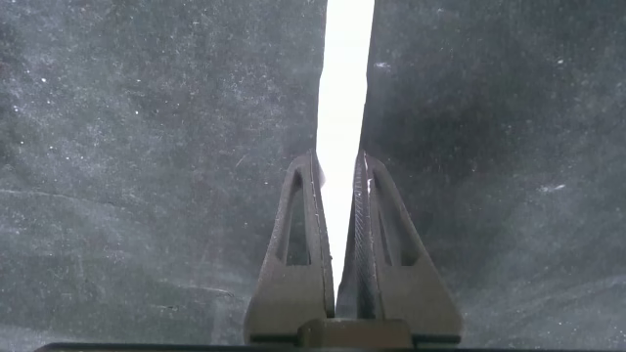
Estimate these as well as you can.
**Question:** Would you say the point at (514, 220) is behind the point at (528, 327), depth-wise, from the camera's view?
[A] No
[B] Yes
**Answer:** [A]

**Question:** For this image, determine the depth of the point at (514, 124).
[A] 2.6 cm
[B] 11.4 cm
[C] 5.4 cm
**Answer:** [B]

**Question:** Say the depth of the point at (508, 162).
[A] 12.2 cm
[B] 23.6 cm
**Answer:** [A]

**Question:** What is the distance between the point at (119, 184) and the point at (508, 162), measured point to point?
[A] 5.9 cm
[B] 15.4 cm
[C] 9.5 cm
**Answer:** [B]

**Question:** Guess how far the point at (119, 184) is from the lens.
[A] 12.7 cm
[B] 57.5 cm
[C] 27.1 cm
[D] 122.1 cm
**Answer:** [A]

